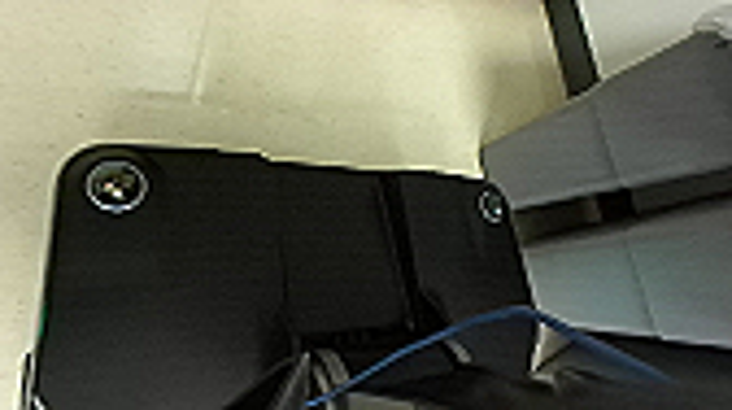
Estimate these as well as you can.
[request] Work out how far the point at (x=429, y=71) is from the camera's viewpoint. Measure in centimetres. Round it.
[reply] ~112 cm
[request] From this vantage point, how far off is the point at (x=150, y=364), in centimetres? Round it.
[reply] ~40 cm
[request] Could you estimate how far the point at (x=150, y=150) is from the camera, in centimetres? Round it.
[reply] ~45 cm
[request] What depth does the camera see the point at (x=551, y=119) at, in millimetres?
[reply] ~966 mm
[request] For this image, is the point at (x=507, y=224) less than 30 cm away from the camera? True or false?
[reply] false
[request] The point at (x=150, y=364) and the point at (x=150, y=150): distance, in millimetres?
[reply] ~231 mm
